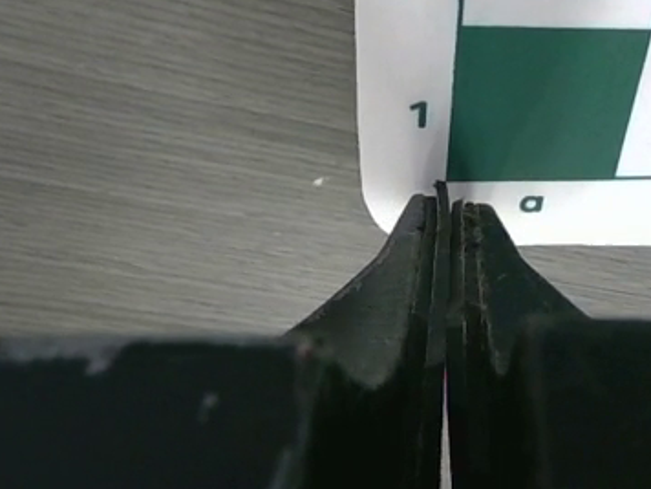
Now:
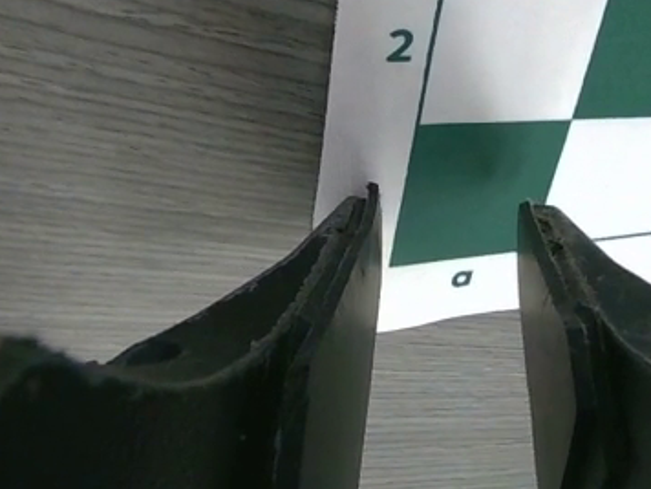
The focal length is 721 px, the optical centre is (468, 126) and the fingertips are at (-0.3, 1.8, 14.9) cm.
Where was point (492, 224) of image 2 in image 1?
[563, 148]
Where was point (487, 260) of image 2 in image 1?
[558, 187]
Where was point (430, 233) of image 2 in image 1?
[489, 150]
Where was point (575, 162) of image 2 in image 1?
out of view
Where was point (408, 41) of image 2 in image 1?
out of view
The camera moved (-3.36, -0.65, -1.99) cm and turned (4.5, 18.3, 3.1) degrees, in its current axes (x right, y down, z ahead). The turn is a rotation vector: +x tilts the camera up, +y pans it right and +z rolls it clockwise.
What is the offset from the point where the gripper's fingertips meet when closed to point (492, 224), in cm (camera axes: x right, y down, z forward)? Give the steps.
In image 1: (563, 148)
Lens distortion: small
Corrected for the turn = (563, 148) rotated by (-4.5, -18.3, -3.1) degrees = (333, 207)
Shift in x = 333 - 492 = -159 px
Pixels from centre = 333 - 468 = -135 px
Depth = (focal length · move right - pixels from centre · move ahead) / shift = (721 · (-3.36) - (-135) · (-1.99)) / (-159) = (-2422.56 - 268.65) / (-159) = -2691.21 / (-159) = 16.9 cm
Right of the camera = (x - centre x) · depth / focal length = (492 - 468) · 16.9 / 721 = 0.6 cm
Down from the camera = (y - centre y) · depth / focal length = (224 - 126) · 16.9 / 721 = 2.3 cm
From the fingertips = (right, down, depth) - fingertips = (0.6, 2.3, 16.9) - (-0.3, 1.8, 14.9) = (0.9, 0.5, 2.0) cm
Between the fingers? no
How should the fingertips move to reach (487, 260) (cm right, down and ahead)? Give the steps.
In image 1: (558, 187)
Lens distortion: small
Corrected for the turn = (558, 187) rotated by (-4.5, -18.3, -3.1) degrees = (330, 247)
Shift in x = 330 - 487 = -157 px
Pixels from centre = 330 - 468 = -138 px
Depth = (focal length · move right - pixels from centre · move ahead) / shift = (721 · (-3.36) - (-138) · (-1.99)) / (-157) = (-2422.56 - 274.62) / (-157) = -2697.18 / (-157) = 17.2 cm
Right of the camera = (x - centre x) · depth / focal length = (487 - 468) · 17.2 / 721 = 0.5 cm
Down from the camera = (y - centre y) · depth / focal length = (260 - 126) · 17.2 / 721 = 3.2 cm
From the fingertips = (right, down, depth) - fingertips = (0.5, 3.2, 17.2) - (-0.3, 1.8, 14.9) = (0.8, 1.4, 2.3) cm
Between the fingers? no
